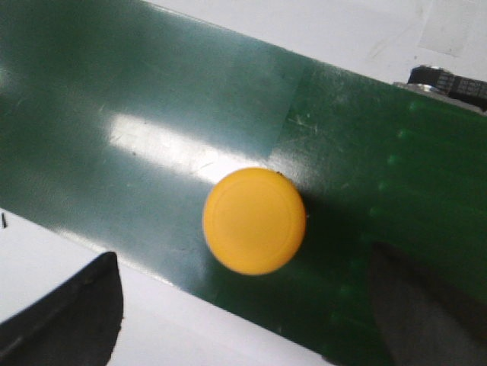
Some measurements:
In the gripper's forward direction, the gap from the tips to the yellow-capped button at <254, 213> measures 29 millimeters.
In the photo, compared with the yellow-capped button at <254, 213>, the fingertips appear lower.
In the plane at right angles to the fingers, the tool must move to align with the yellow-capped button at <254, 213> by 2 millimeters right and 7 millimeters up.
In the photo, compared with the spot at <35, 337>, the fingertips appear higher.
